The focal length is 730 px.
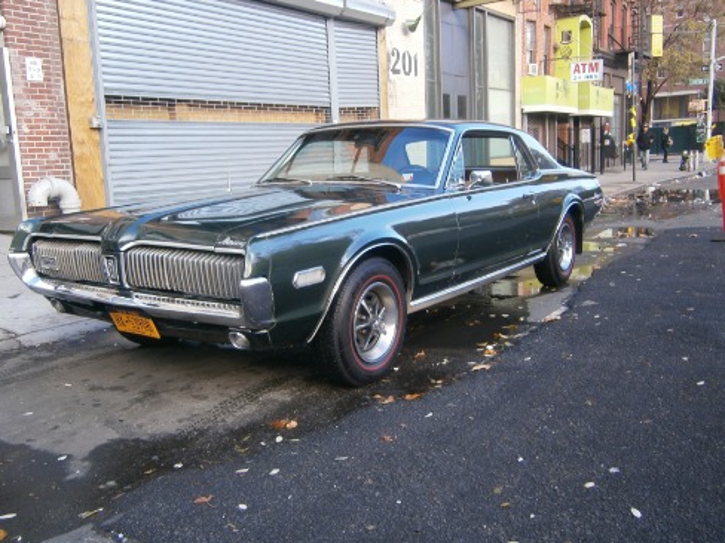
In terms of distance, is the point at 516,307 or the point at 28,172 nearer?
the point at 516,307

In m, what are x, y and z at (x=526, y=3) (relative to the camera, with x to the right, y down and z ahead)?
(5.36, -8.74, 24.23)

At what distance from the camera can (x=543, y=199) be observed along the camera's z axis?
683 cm

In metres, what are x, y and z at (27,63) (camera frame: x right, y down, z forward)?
(-4.22, -2.63, 9.31)

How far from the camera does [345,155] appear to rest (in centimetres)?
578

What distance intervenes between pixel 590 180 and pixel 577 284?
121cm

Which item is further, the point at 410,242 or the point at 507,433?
the point at 410,242

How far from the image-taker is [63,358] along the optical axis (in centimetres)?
550

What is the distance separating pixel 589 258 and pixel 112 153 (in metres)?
6.66

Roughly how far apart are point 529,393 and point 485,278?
168 cm

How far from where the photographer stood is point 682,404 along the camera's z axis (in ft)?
13.5

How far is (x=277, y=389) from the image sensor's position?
4.63 m

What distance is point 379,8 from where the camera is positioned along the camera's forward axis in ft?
52.6

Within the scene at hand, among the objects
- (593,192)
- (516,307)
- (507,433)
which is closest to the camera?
(507,433)

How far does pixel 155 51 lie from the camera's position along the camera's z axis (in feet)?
36.0

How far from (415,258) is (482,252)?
1025 mm

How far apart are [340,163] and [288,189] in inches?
20.8

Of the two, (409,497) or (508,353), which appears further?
(508,353)

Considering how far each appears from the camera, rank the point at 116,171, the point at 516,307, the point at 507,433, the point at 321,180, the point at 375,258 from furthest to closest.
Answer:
the point at 116,171 → the point at 516,307 → the point at 321,180 → the point at 375,258 → the point at 507,433

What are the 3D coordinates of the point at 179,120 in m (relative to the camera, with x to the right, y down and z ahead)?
(-2.83, -2.32, 11.36)

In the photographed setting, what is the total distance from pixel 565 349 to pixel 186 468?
2941 millimetres

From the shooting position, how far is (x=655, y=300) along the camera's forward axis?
22.2 ft

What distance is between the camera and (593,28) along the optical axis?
30668 mm
